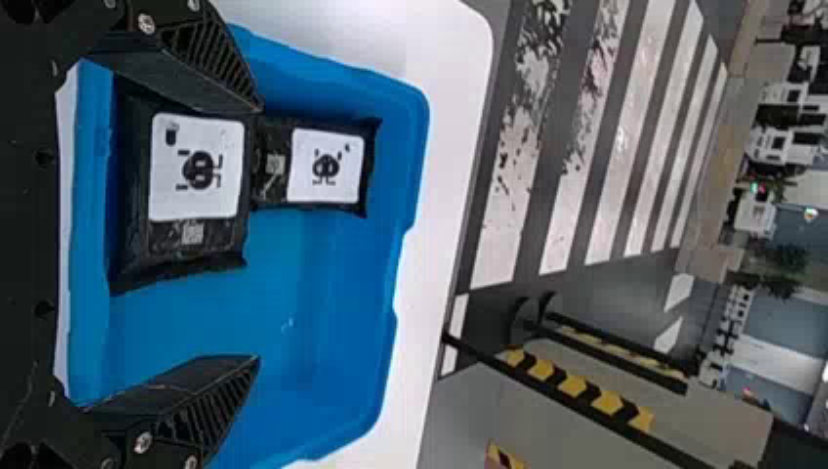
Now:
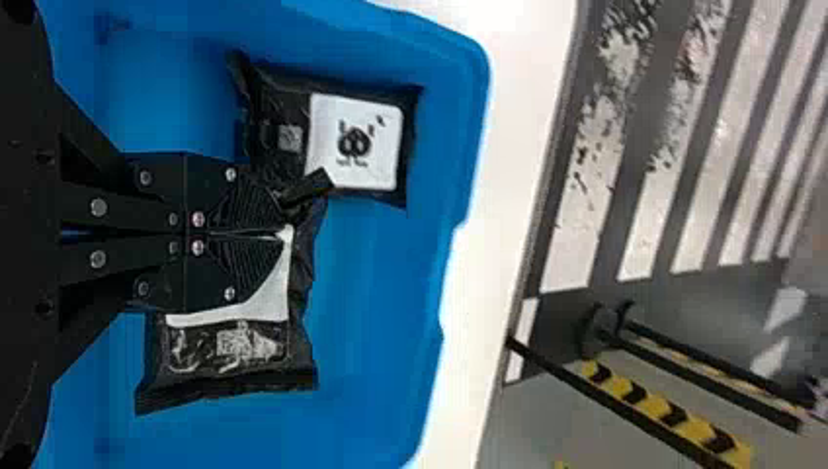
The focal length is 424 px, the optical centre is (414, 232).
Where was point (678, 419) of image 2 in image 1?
[593, 394]
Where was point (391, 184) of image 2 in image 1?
[355, 198]
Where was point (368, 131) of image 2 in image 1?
[337, 157]
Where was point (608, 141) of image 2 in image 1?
[526, 147]
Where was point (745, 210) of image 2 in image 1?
[643, 206]
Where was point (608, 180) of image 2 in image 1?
[527, 183]
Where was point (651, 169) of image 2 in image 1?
[564, 172]
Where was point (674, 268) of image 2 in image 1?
[586, 260]
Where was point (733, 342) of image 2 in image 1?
[636, 324]
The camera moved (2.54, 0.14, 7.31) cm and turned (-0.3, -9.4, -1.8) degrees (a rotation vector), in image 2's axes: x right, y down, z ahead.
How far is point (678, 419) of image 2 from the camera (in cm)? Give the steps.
Match in image 1: (593, 394)
Lens distortion: small
Without the rotation = (593, 394) rotated by (0.3, 9.4, 1.8) degrees = (676, 413)
Parallax in y = 413 - 419 = -6 px, too small to triangulate
Depth by eye ~ 199.9 cm
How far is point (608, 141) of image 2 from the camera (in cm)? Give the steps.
Match in image 1: (526, 147)
Lens distortion: small
Without the rotation = (526, 147) rotated by (0.3, 9.4, 1.8) degrees = (608, 144)
Parallax in y = 144 - 141 = 3 px, too small to triangulate
Depth by eye ~ 191.6 cm
